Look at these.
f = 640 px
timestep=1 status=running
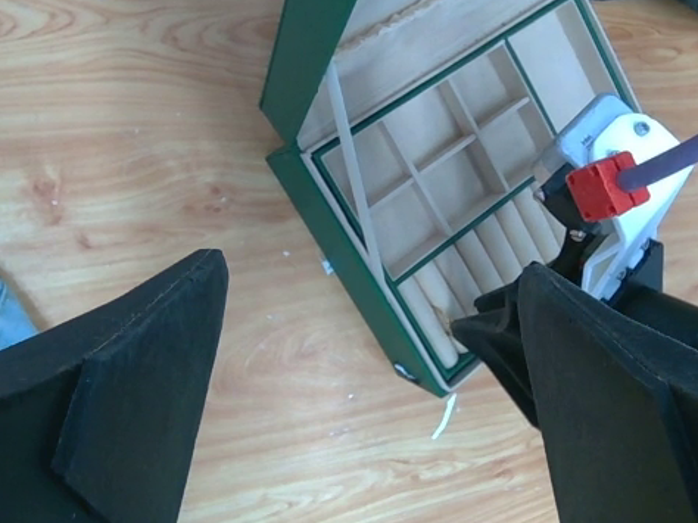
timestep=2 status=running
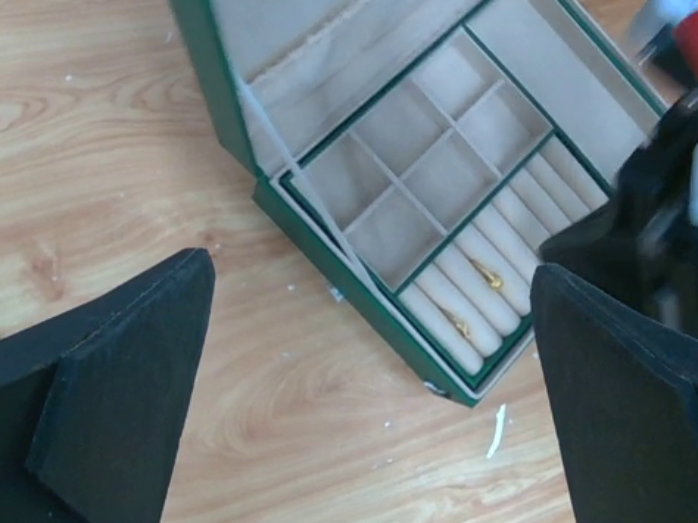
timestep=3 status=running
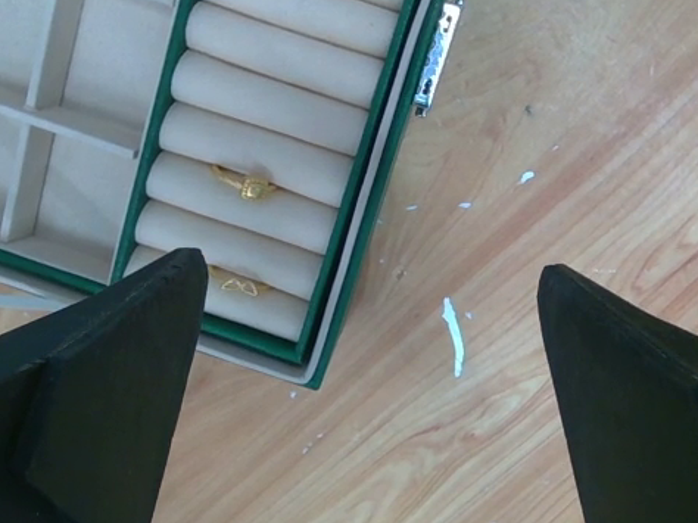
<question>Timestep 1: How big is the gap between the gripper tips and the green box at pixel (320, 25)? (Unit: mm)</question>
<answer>about 114 millimetres</answer>
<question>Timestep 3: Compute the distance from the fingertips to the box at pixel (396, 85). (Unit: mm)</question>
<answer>about 65 millimetres</answer>
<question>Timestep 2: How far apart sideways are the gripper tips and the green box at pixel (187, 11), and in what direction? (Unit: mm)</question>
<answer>left 66 millimetres</answer>
